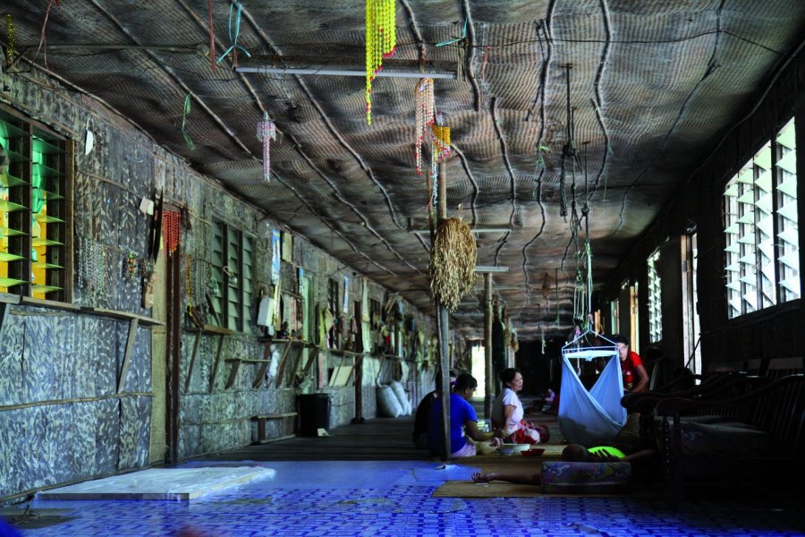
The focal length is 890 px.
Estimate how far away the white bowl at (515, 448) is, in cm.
895.3
